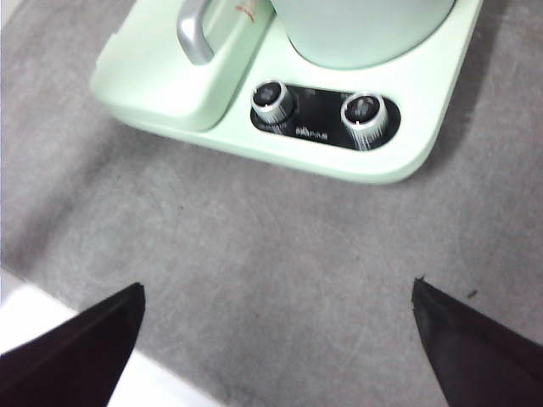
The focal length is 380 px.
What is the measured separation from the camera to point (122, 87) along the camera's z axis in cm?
38.5

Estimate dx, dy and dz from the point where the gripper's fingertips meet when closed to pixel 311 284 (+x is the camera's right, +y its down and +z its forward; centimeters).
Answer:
(2.8, 4.1, 20.5)

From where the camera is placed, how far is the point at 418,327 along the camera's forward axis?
0.384 feet

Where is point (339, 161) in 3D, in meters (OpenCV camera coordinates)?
(0.048, -0.032, 0.299)

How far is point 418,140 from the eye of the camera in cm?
28.2

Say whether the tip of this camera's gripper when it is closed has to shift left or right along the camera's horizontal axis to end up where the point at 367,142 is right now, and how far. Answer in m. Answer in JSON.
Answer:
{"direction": "right", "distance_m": 0.068}

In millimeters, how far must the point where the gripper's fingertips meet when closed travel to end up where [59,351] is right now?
63

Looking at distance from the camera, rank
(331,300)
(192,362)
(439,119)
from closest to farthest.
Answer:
(439,119), (331,300), (192,362)

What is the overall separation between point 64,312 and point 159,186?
6.73 inches

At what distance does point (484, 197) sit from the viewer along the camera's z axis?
30.3 centimetres

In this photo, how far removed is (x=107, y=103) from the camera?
0.395m

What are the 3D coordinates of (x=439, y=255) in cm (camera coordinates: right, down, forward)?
(12.6, 4.2, 29.9)

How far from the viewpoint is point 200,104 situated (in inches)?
13.44

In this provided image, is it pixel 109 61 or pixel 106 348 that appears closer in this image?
pixel 106 348

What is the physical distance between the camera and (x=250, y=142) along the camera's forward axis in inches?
13.38

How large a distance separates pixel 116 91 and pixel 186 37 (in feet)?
0.348

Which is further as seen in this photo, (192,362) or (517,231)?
(192,362)

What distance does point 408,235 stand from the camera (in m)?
0.313

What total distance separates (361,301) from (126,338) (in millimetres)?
230

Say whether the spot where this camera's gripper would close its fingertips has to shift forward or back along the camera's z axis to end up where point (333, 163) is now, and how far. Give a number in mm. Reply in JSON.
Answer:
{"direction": "forward", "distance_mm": 178}

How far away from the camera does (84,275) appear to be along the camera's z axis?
42.7 cm

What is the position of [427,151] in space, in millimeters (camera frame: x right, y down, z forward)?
(111, -38, 286)

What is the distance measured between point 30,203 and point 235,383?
380 millimetres

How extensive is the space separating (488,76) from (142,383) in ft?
1.365

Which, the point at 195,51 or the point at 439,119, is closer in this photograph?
the point at 439,119

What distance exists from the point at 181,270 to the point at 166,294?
1.06 inches

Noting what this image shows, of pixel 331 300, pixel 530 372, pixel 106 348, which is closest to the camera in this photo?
pixel 530 372
